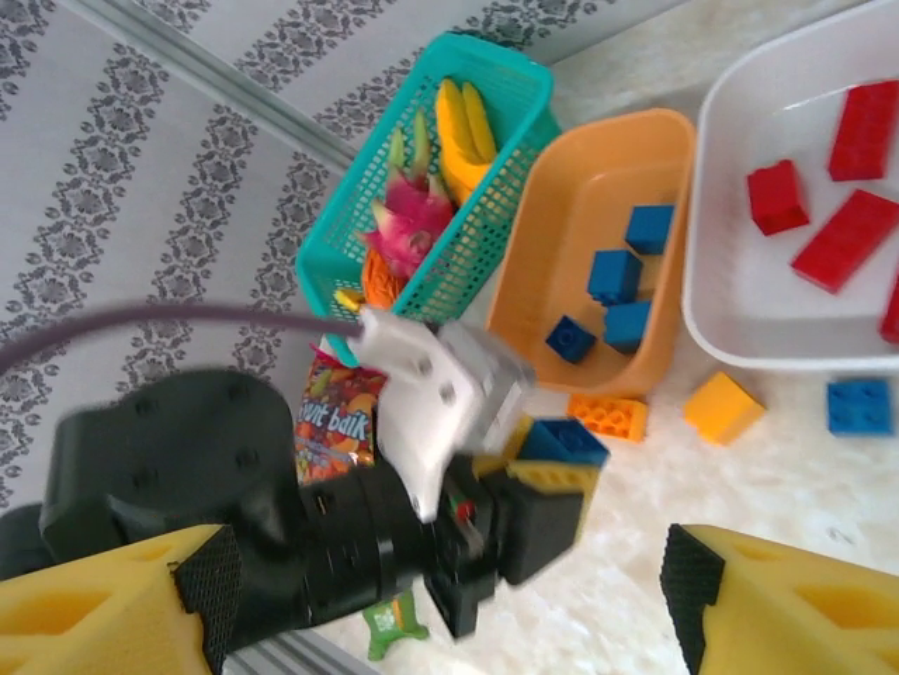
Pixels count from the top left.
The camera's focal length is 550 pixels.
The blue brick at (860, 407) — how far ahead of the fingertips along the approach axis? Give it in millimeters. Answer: Roughly 211 mm.
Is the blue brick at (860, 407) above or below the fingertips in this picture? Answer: The blue brick at (860, 407) appears above the fingertips in the picture.
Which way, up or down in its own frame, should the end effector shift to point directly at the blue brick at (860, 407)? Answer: In the gripper frame, pointing straight at the blue brick at (860, 407) requires the gripper to move down.
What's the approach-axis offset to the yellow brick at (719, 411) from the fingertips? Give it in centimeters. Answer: The yellow brick at (719, 411) is 24.9 cm ahead.
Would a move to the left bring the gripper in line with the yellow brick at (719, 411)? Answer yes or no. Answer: no
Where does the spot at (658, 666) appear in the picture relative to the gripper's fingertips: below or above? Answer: In the picture, the spot at (658, 666) is below the gripper's fingertips.
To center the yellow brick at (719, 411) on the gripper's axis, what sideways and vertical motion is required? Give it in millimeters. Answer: Move the gripper 185 mm right and 133 mm down.
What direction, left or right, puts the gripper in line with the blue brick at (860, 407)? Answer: Hmm, right.
